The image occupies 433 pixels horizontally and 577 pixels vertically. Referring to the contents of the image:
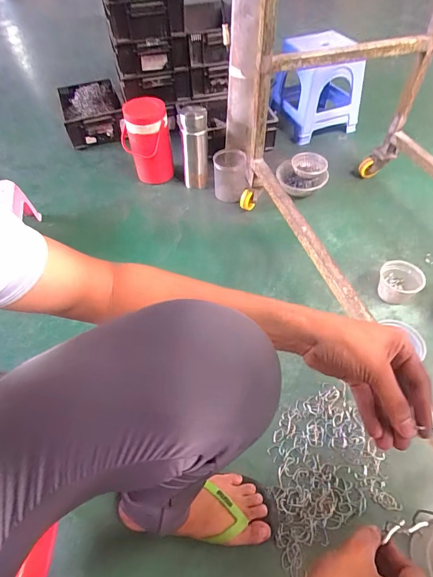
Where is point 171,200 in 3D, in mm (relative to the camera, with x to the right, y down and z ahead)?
(-152, -298, 1202)

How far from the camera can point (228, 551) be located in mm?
600

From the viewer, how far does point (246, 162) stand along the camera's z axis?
1146mm

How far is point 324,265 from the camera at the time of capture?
0.796 meters

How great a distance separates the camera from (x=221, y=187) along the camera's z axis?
121.4 centimetres

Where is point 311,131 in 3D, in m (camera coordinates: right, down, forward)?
(0.370, -0.616, 1.384)

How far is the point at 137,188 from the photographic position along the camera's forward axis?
48.32 inches

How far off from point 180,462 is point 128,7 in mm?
1341

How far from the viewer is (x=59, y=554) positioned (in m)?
0.592

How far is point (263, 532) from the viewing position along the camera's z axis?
0.599m

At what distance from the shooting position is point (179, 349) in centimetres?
25.2

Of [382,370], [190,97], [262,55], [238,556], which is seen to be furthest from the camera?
[190,97]

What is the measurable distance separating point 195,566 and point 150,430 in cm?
50.4

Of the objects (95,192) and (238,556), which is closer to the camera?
(238,556)

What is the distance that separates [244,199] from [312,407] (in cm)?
67.7

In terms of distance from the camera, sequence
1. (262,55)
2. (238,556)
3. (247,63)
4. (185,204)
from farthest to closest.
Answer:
(185,204)
(247,63)
(262,55)
(238,556)

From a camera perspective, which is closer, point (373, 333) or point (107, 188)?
point (373, 333)

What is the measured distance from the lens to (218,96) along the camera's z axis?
4.562 ft

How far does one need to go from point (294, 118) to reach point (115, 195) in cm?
77.4

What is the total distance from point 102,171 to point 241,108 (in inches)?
21.48

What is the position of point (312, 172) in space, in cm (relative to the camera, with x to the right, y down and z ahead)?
(31.8, -38.6, 117.5)

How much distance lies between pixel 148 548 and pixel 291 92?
1.647m

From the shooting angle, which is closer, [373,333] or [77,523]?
[373,333]
